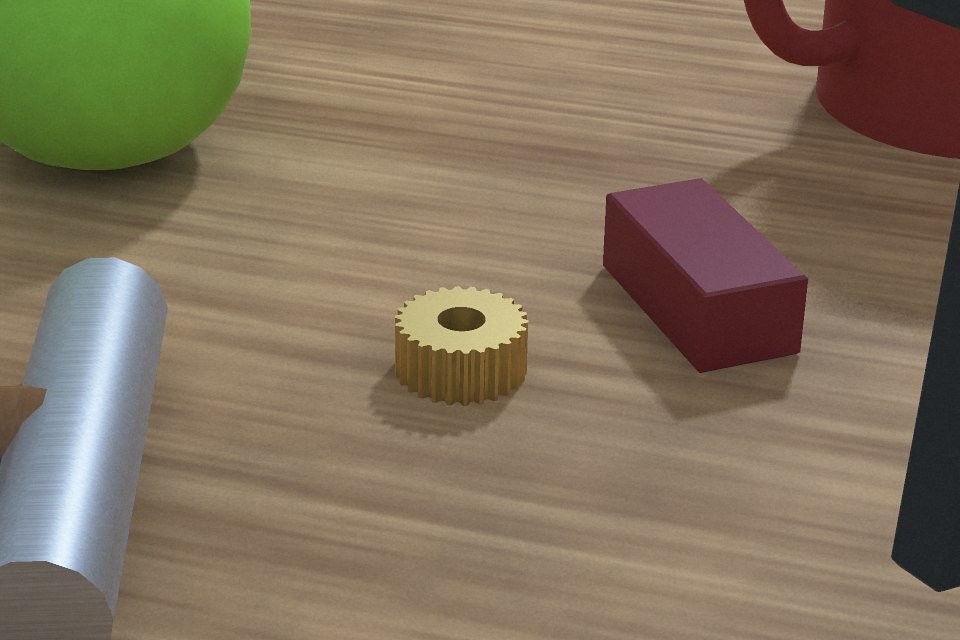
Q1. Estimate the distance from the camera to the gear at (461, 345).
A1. Approximately 44.7 centimetres.

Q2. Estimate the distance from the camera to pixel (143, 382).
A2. Approximately 42.3 centimetres.

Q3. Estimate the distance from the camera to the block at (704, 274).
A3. Approximately 46.1 centimetres.

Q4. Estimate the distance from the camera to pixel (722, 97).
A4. Approximately 59.6 centimetres.

